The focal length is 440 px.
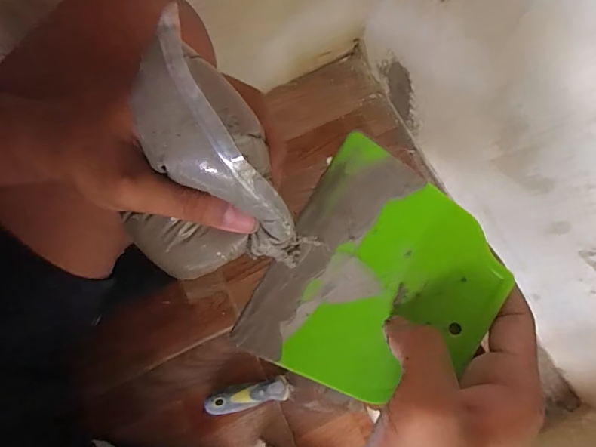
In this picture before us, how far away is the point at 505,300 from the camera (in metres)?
0.20

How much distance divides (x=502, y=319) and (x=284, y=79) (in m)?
0.61

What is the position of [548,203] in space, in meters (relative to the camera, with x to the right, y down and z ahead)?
(0.262, -0.021, 0.455)

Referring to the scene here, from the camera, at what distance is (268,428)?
1.955 feet

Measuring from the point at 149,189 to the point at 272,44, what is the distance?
495 millimetres

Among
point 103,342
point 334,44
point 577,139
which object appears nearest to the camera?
point 577,139

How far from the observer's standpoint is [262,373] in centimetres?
61.3

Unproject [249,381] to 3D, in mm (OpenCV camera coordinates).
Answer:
(-68, 220, 608)

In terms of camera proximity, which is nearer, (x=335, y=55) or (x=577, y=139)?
(x=577, y=139)

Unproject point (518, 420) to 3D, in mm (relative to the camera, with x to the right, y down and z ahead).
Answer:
(85, 76, 168)

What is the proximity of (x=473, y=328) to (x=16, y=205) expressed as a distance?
1.070 ft

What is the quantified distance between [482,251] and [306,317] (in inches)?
3.63

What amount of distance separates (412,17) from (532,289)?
379mm

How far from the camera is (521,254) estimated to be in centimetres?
54.9

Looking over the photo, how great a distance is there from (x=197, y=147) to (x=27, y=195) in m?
0.23

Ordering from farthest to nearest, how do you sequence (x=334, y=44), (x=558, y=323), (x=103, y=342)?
(x=334, y=44), (x=103, y=342), (x=558, y=323)

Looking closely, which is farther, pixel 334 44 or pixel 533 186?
pixel 334 44

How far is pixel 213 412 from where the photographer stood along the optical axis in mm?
578

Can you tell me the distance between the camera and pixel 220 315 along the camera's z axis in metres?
0.64

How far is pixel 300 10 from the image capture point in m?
0.58

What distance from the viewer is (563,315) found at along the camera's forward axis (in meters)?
0.52

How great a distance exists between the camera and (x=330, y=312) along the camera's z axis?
223 millimetres

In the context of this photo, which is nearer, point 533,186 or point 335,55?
point 533,186
